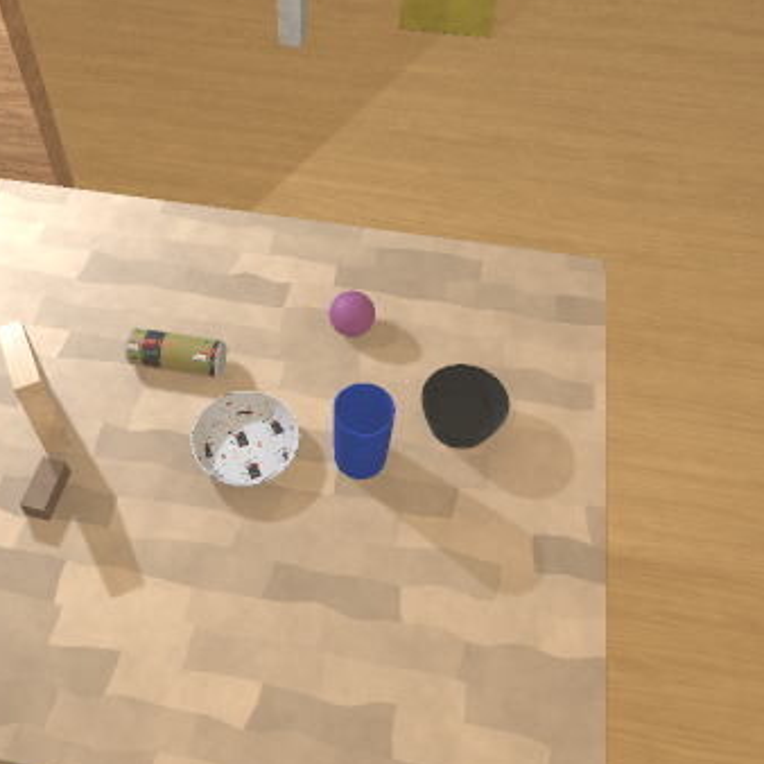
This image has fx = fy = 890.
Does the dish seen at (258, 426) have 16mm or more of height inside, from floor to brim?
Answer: Yes.
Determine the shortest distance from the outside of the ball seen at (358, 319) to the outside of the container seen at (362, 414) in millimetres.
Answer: Approximately 143mm.
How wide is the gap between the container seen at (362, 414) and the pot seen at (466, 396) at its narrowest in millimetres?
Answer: Approximately 53mm.
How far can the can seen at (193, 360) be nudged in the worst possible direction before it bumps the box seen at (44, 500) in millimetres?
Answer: Approximately 171mm.
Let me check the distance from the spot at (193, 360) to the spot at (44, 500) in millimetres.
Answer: Approximately 268mm.
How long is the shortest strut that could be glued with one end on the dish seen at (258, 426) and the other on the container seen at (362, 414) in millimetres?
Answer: Approximately 46mm.
